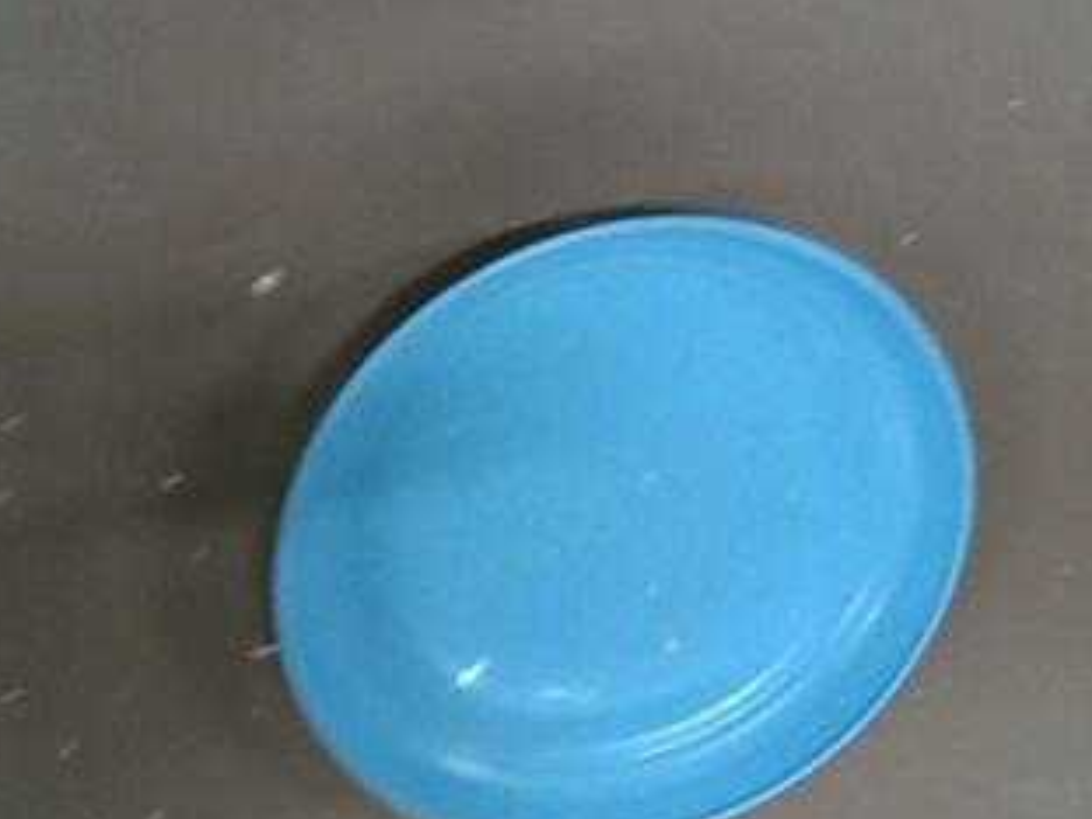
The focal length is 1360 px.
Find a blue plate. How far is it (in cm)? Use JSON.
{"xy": [621, 544], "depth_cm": 39.6}
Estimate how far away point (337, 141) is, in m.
0.34
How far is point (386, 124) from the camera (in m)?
0.34
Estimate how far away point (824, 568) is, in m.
0.41
